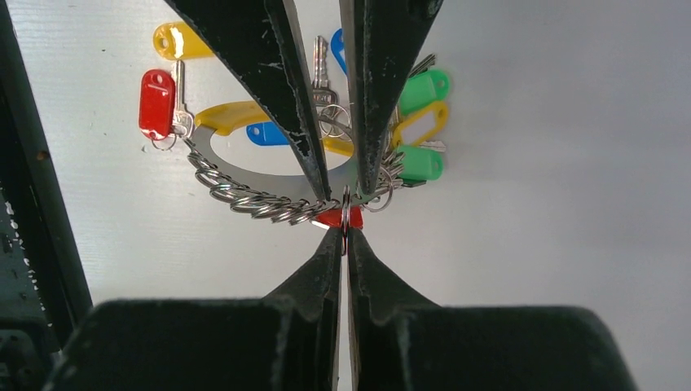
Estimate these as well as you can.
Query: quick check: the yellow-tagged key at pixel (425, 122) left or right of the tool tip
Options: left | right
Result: right
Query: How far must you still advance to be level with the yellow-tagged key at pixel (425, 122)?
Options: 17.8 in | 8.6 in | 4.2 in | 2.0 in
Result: 4.2 in
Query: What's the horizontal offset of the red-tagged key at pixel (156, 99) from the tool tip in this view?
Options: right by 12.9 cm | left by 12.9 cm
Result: left by 12.9 cm
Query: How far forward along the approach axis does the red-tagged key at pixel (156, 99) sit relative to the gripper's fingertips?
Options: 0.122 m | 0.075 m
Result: 0.122 m
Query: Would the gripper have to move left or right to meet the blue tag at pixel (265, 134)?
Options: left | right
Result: left
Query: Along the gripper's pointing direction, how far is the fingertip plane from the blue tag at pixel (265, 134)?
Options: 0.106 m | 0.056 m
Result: 0.106 m
